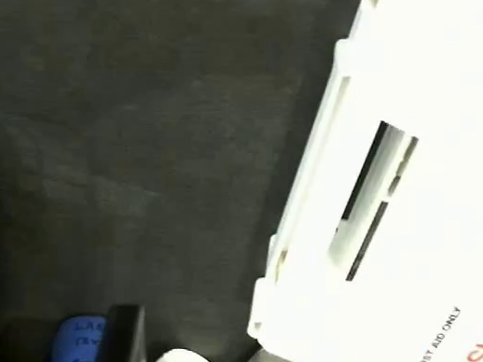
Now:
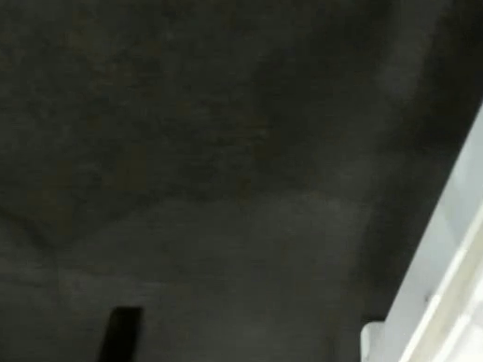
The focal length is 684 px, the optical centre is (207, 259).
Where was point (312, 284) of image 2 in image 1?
[244, 202]
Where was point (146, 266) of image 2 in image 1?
[150, 178]
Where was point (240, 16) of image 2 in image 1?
[222, 32]
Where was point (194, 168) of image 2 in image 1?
[187, 114]
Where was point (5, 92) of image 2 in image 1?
[97, 57]
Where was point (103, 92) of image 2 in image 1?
[148, 64]
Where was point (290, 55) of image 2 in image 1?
[244, 56]
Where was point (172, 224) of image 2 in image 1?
[169, 150]
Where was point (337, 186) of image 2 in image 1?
[262, 135]
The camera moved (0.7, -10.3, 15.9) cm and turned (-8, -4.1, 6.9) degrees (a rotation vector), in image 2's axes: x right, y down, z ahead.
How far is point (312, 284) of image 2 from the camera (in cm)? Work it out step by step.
Same point in image 1: (244, 202)
Lens distortion: small
With the camera's turn undone = (244, 202) rotated by (8, 4.1, -6.9) degrees = (281, 96)
Disparity in y = 96 − 284 = -188 px
Pixels from centre = 96 − 259 = -163 px
Depth = (focal length × move down − pixels from centre × move ahead) / disparity = (684 × (-10.3) − (-163) × 15.9) / (-188) = (-7045.2 − (-2591.7)) / (-188) = -4453.5 / (-188) = 23.7 cm
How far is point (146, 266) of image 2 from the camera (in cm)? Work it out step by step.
Same point in image 1: (150, 178)
Lens distortion: small
With the camera's turn undone = (150, 178) rotated by (8, 4.1, -6.9) degrees = (183, 84)
Disparity in y = 84 − 266 = -182 px
Pixels from centre = 84 − 259 = -175 px
Depth = (focal length × move down − pixels from centre × move ahead) / disparity = (684 × (-10.3) − (-175) × 15.9) / (-182) = (-7045.2 − (-2782.5)) / (-182) = -4262.7 / (-182) = 23.4 cm
